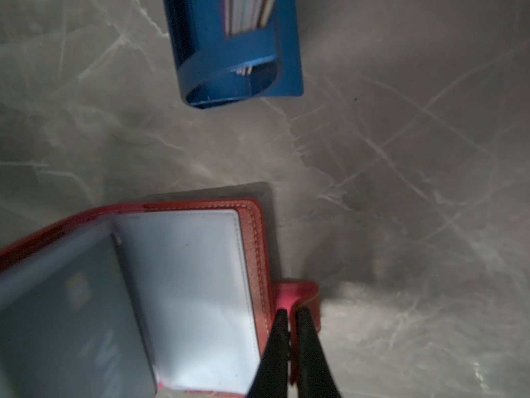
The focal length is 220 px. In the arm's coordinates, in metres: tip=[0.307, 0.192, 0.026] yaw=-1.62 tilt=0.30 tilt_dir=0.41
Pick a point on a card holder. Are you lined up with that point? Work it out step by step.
Card holder: pixel (254, 240)
Going straight down, the gripper lands at: (289, 301)
Error right in the picture ≈ -0.016 m
Error up in the picture ≈ 0.028 m
Picture right, in the arm's axes = (cos(yaw), sin(yaw)) = (cos(-1.62), sin(-1.62)) = (-0.049, -0.999)
Picture up, in the arm's axes = (-sin(yaw), cos(yaw)) = (0.999, -0.049)
Move = error right · picture right + error up · picture up = -0.016 · (-0.049, -0.999) + 0.028 · (0.999, -0.049) = (0.029, 0.015) m
Goal = tip + move = (0.307, 0.192) + (0.029, 0.015) = (0.336, 0.207) m
Distance to move = √(0.029² + 0.015²) = 0.033 m
Lined up (within 0.02 m)? 0.033 ≥ 0.02, so no
